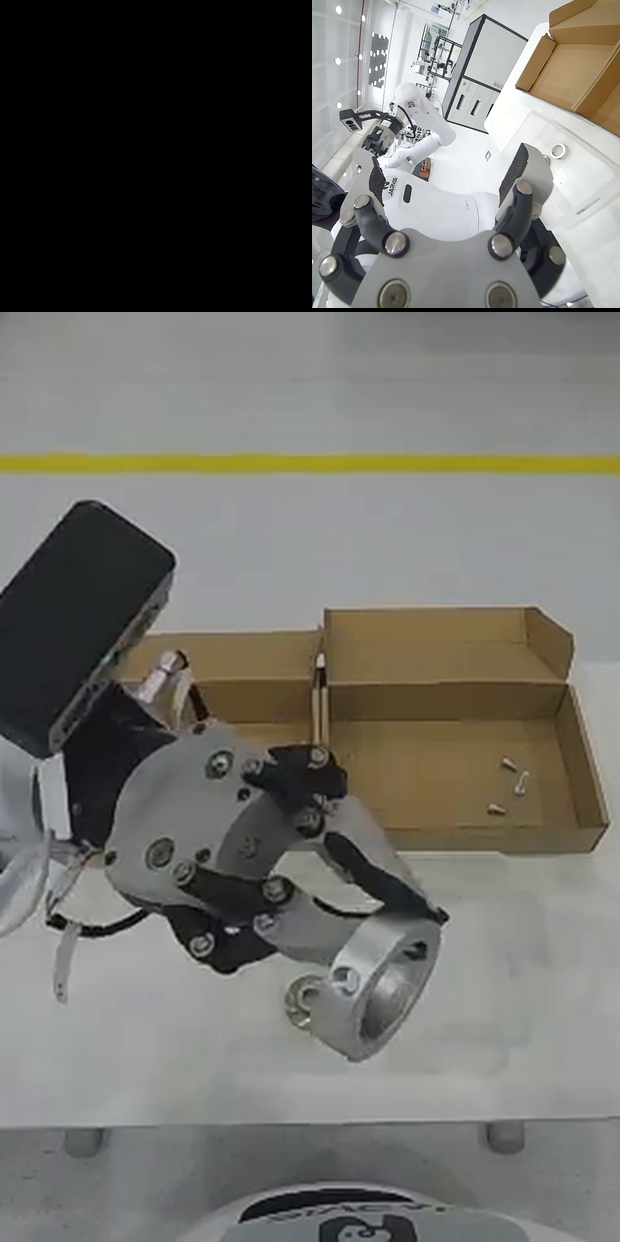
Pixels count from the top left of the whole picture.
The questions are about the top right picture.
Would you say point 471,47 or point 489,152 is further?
point 489,152

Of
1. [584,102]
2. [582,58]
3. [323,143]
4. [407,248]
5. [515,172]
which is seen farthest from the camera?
[323,143]

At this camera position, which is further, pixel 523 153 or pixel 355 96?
pixel 355 96

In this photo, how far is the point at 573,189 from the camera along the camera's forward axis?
39.8 centimetres

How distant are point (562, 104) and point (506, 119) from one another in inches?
11.96

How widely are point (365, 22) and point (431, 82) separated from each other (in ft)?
9.561

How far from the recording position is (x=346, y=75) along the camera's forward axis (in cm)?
397.3

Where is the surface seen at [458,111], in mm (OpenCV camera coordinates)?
(-72, -312, 1036)

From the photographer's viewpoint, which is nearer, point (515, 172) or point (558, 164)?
point (515, 172)

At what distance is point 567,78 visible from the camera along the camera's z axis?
0.479 m

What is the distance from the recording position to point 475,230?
18.15 inches

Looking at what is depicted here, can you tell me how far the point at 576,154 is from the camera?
1.348 ft

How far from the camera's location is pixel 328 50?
10.005ft

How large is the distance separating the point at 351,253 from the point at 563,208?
49.0 centimetres

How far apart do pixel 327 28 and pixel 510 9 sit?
438.2 cm

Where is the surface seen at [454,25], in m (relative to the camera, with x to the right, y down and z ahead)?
(-0.369, -4.007, 4.078)

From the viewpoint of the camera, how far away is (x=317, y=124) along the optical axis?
342.8cm

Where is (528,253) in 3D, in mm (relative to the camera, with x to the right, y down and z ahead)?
(32, 52, 75)

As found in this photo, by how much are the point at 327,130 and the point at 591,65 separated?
592.3 cm

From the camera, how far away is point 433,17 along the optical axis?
3.991 m

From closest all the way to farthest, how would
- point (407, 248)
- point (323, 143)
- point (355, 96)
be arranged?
point (407, 248), point (323, 143), point (355, 96)

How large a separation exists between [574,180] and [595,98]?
0.716ft

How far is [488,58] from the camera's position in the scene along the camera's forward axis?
36.30 inches
